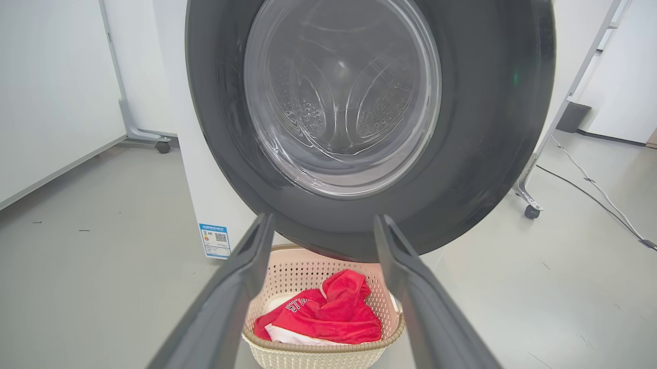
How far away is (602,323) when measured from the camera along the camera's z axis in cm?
65.2

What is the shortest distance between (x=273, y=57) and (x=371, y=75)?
147mm

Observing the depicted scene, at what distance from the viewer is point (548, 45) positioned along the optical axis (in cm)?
17.8

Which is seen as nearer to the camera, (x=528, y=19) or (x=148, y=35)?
(x=528, y=19)

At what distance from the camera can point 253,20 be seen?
0.323m

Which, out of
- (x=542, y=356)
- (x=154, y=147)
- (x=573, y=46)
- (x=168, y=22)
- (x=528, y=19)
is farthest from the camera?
(x=154, y=147)

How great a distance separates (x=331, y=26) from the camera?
344mm

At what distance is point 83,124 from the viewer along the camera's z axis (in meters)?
0.836

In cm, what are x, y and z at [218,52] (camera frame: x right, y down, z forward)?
(-14.7, -19.0, 32.5)

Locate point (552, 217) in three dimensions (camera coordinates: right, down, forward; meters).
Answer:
(1.005, 0.097, 1.099)

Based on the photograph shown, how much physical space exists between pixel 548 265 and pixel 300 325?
35.78 inches

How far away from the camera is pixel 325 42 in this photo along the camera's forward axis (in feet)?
1.173

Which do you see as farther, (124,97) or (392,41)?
(124,97)

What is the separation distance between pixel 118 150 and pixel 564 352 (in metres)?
1.576

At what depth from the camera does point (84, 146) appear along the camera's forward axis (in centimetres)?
85.3

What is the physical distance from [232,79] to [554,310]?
94.7 cm

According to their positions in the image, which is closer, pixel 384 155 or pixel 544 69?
pixel 544 69

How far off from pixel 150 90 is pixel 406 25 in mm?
1059

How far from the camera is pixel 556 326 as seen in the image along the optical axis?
617 mm

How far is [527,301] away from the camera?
67.2 centimetres

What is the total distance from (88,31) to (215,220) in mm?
888

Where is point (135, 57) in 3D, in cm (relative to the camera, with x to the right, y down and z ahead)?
(-72.9, -52.2, 90.4)

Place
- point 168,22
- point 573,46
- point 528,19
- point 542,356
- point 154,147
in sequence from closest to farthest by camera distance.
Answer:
point 528,19 < point 168,22 < point 542,356 < point 573,46 < point 154,147
